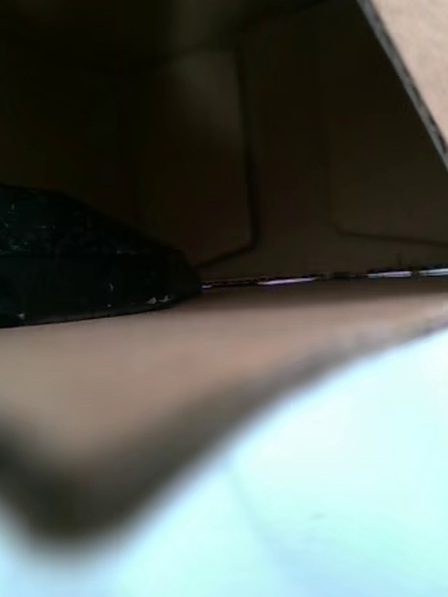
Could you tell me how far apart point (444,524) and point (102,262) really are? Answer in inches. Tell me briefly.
~7.6 inches

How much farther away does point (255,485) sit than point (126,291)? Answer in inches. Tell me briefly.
About 5.8 inches further away.

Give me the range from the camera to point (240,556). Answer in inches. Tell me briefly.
Looks like 9.0 inches.

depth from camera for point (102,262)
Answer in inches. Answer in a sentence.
It's about 2.7 inches away.

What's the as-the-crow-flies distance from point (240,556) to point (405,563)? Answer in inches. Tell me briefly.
2.6 inches

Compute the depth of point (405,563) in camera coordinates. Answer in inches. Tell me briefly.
Somewhere near 8.5 inches.

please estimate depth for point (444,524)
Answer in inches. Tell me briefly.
8.2 inches, roughly.

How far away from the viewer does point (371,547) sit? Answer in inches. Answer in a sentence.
Its depth is about 8.6 inches.

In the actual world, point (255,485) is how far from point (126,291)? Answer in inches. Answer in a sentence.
They're about 6.6 inches apart.

